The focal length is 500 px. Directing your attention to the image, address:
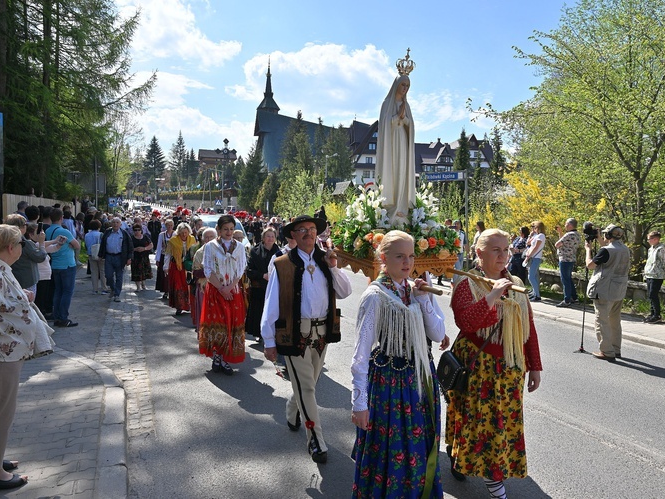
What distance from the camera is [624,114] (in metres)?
11.7

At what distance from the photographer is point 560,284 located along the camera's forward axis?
47.2ft

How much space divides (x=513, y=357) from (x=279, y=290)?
196 centimetres

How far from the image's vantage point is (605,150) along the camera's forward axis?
12704 mm

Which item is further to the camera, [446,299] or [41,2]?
[41,2]

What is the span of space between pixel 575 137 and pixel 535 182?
3.36m

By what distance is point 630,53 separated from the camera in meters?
12.3

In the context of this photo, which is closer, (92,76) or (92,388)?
(92,388)

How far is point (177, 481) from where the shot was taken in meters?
4.04

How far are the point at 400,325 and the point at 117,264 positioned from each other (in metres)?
11.3

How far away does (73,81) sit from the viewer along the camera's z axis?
67.2ft

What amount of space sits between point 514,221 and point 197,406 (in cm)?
1438

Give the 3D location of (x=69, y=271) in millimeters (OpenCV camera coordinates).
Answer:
(-5016, 420, 9692)

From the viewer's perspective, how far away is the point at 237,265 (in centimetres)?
690

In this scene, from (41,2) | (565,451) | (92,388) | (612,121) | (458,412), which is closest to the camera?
(458,412)

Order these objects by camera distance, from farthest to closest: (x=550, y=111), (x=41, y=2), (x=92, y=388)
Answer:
(x=41, y=2) > (x=550, y=111) > (x=92, y=388)

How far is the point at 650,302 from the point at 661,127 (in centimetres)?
402

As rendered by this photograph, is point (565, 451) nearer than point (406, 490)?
No

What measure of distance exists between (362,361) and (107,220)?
759 inches

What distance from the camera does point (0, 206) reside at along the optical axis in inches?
614

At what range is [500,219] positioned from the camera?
63.5 ft

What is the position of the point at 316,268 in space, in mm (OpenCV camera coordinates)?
(-141, 169, 4468)

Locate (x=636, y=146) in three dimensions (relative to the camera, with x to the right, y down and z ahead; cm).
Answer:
(747, -253, 1220)
